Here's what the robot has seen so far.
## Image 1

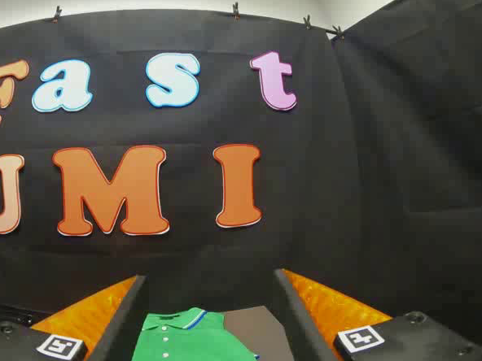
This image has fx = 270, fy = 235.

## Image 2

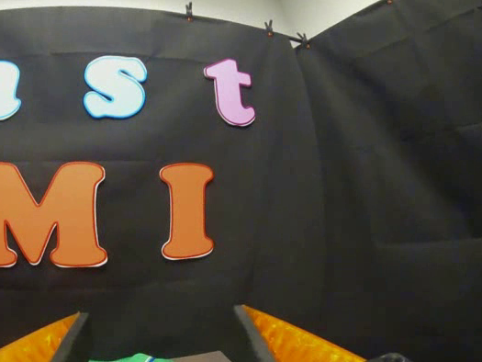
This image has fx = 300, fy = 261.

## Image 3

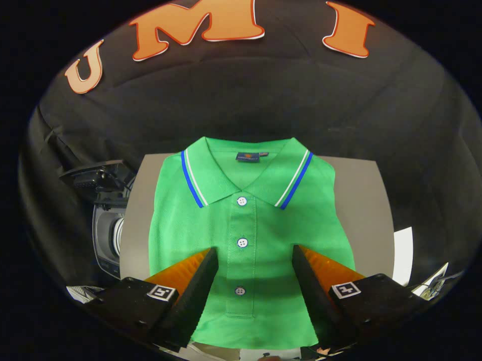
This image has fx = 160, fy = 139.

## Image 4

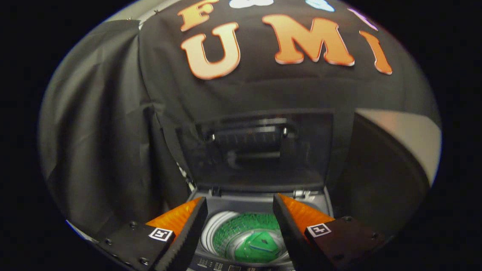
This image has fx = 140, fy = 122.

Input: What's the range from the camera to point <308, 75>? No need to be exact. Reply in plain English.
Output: Point <308, 75> sits about 457 millimeters away.
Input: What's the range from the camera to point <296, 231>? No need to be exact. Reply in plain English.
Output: The depth is 69 millimeters.
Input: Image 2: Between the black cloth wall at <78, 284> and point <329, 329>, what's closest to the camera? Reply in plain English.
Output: Going with the black cloth wall at <78, 284>.
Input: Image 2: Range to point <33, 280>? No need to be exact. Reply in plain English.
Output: Somewhere near 656 millimeters.
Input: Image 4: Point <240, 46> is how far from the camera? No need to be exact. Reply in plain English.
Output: About 476 millimeters.
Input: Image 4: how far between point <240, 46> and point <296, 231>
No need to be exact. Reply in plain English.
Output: Just about 652 millimeters.
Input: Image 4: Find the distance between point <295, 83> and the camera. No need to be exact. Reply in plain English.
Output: 489 millimeters from the camera.
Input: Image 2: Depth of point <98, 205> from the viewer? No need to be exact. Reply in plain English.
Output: It's 794 millimeters away.
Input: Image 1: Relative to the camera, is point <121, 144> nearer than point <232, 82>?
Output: yep
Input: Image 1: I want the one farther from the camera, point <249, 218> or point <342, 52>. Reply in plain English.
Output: point <342, 52>
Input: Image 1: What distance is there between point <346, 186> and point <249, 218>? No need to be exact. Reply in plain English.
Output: I get 493 millimeters.
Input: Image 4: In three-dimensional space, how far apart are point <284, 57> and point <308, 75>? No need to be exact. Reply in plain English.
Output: Roughly 125 millimeters in a straight line.
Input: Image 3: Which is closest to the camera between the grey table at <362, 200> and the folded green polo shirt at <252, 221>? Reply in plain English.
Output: The folded green polo shirt, I think.
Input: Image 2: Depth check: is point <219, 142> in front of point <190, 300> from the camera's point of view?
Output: nope
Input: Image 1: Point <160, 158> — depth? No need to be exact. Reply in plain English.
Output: The camera is 893 millimeters from point <160, 158>.
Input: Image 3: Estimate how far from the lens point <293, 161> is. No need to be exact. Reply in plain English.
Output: Its depth is about 188 millimeters.
